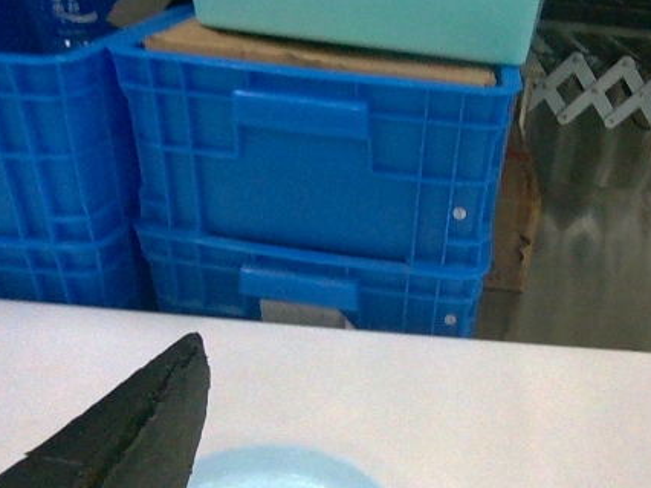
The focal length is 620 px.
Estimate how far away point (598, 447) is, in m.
0.429
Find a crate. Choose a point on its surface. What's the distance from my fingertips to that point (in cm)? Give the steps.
Where the fingertips would meet: at (461, 359), depth ≈ 10.1 cm
Crate: at (211, 276), depth ≈ 55.3 cm
Forward = object depth − fingertip depth = 55.3 − 10.1 = 45.2 cm
Right of the fingertips ≈ -18.5 cm
Down from the fingertips ≈ 2.7 cm
Distance = √(forward² + right² + down²) = √(45.2² + (-18.5)² + 2.7²) = 48.9 cm
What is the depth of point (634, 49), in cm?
143.6
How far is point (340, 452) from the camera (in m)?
0.411
